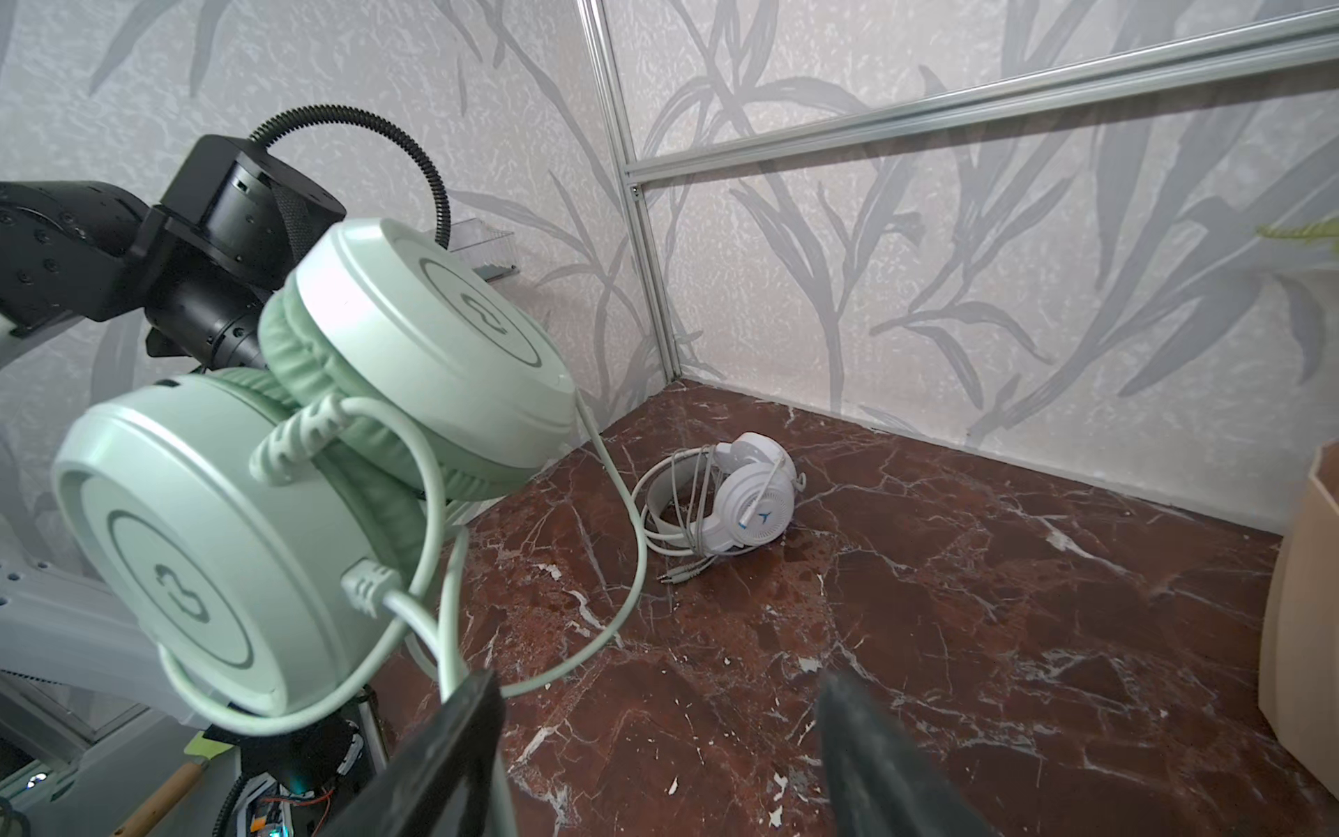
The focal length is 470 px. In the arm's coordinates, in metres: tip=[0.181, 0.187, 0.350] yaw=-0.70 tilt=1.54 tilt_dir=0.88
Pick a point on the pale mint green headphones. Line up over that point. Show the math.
Pale mint green headphones: at (217, 552)
Where the gripper would land: below the image
Offset right in the image: about -0.098 m
Offset up in the image: about 0.028 m
Image right, in the arm's axes = (cos(yaw), sin(yaw)) = (cos(-0.70), sin(-0.70)) = (0.765, -0.644)
Image up, in the arm's axes = (-sin(yaw), cos(yaw)) = (0.644, 0.765)
Move = offset right * image right + offset up * image up = -0.098 * (0.765, -0.644) + 0.028 * (0.644, 0.765) = (-0.057, 0.085) m
Target = tip + move = (0.181, 0.187) + (-0.057, 0.085) = (0.124, 0.272) m
Length of the move = sqrt((-0.057)^2 + 0.085^2) = 0.102 m
Lined up before the move (within 0.02 m)? 0.102 >= 0.02, so no
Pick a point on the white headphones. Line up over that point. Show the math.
White headphones: at (747, 492)
Where the gripper would land: below the image
Offset right in the image: about 0.056 m
Offset up in the image: about 0.370 m
Image right, in the arm's axes = (cos(yaw), sin(yaw)) = (cos(-0.70), sin(-0.70)) = (0.765, -0.644)
Image up, in the arm's axes = (-sin(yaw), cos(yaw)) = (0.644, 0.765)
Move = offset right * image right + offset up * image up = 0.056 * (0.765, -0.644) + 0.370 * (0.644, 0.765) = (0.281, 0.247) m
Target = tip + move = (0.181, 0.187) + (0.281, 0.247) = (0.462, 0.434) m
Length of the move = sqrt(0.281^2 + 0.247^2) = 0.374 m
Lined up before the move (within 0.02 m)? 0.374 >= 0.02, so no
